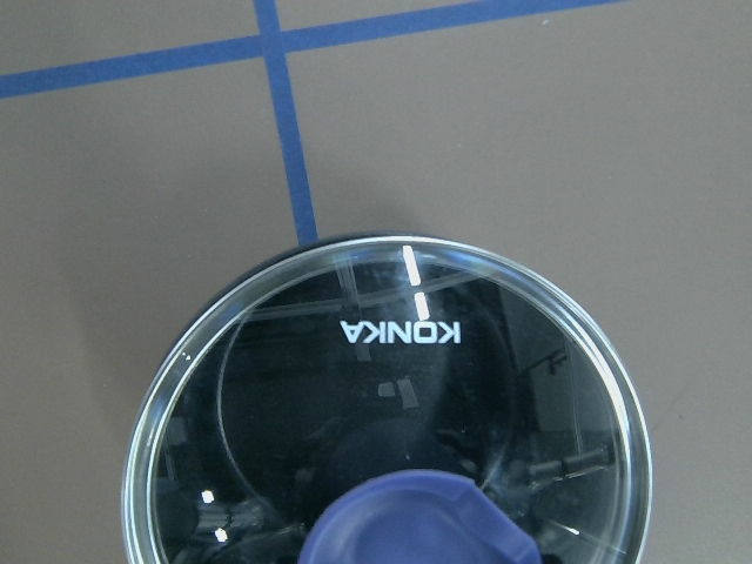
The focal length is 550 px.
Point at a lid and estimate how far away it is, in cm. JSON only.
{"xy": [294, 370], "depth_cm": 24.1}
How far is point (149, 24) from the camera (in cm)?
25.3
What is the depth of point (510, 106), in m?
0.271
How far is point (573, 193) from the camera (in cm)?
27.8
